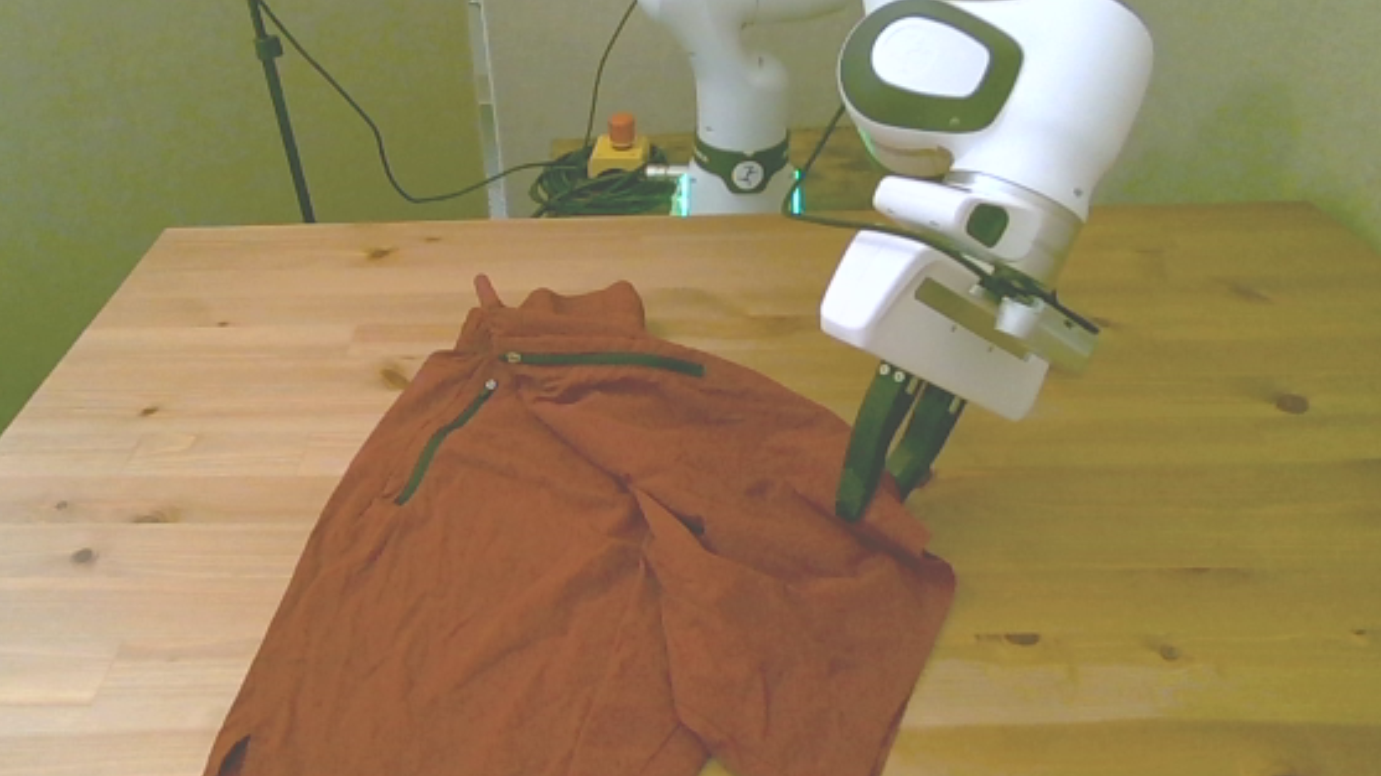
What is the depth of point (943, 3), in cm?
59.8
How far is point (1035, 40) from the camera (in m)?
0.58
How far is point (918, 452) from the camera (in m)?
0.61
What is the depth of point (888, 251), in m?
0.55
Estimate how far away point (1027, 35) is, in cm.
57.9
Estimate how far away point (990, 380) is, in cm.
61.7
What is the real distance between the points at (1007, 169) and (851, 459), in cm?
19.7
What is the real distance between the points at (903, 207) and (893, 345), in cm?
8.0
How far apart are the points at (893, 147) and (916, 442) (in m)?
0.19
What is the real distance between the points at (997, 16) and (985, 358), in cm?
21.0
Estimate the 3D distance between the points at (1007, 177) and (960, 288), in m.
0.07
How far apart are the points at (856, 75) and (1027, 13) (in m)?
0.10
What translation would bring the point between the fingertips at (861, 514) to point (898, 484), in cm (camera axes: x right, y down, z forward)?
2.4, -1.8, 0.2
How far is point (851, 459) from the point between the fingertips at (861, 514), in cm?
4.0
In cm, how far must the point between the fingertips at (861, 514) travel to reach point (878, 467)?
4.1
